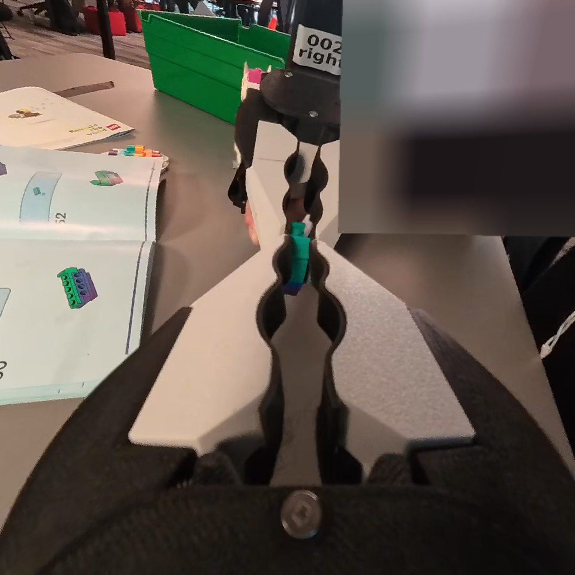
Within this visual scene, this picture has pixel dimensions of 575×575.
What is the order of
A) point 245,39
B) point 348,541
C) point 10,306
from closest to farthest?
point 348,541 < point 10,306 < point 245,39

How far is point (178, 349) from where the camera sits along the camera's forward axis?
84 mm

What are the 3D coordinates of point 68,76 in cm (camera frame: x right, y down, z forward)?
(-33.9, -33.0, 54.7)

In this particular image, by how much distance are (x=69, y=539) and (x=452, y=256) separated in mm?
338

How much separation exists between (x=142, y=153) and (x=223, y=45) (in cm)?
19.6

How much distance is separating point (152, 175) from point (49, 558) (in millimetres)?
298

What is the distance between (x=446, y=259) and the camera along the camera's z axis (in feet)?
1.04

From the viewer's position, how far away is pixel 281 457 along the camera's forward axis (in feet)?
0.54

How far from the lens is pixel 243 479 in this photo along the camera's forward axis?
15.6cm

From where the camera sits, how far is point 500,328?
256 mm

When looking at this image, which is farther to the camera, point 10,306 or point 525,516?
point 10,306

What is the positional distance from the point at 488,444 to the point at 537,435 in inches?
0.40

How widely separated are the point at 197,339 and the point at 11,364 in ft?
0.48

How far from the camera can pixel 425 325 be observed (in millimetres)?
89

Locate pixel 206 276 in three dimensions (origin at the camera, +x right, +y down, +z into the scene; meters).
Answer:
(-0.057, -0.009, 0.252)

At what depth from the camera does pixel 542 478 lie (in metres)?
0.06

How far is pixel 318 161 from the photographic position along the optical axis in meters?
0.20

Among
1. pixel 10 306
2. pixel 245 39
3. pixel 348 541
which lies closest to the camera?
pixel 348 541

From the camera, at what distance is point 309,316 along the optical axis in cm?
23.7

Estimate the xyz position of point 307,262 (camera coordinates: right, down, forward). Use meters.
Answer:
(0.009, -0.011, 0.146)

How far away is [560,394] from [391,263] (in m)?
0.15

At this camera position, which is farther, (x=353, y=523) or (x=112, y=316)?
(x=112, y=316)

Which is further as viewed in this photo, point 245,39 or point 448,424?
point 245,39
